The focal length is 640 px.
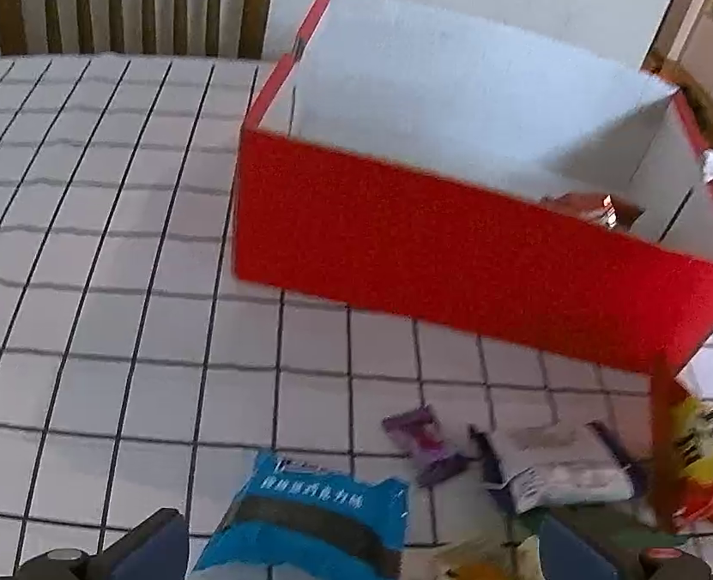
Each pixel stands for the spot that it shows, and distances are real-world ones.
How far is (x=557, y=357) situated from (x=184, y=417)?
21.5cm

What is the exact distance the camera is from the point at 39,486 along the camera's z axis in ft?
0.849

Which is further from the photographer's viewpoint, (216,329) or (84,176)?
(84,176)

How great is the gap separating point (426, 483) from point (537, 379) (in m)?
0.101

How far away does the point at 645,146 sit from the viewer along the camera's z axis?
1.542 ft

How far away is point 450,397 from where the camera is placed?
0.334 meters

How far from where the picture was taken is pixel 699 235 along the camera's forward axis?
36.0cm

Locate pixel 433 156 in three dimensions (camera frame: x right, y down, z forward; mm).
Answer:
(58, -103, 484)

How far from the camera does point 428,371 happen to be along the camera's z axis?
0.344 meters

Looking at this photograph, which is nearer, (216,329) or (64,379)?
(64,379)

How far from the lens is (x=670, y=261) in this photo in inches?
11.46

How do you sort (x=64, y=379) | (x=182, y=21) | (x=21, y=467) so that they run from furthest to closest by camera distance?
1. (x=182, y=21)
2. (x=64, y=379)
3. (x=21, y=467)

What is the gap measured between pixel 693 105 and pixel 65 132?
2627mm

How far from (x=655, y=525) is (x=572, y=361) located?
0.123m

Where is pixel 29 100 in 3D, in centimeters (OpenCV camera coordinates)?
(-26.6, -16.2, 46.4)

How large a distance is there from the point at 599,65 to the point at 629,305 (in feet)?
0.700

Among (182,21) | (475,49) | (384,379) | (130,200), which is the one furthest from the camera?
(182,21)

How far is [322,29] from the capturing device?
0.427 metres

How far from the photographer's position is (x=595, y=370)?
0.366 meters

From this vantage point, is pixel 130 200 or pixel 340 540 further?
pixel 130 200

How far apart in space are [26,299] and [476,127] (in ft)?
1.143

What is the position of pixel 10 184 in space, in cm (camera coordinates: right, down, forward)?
(-23.6, -7.8, 39.3)

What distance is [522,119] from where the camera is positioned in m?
0.478
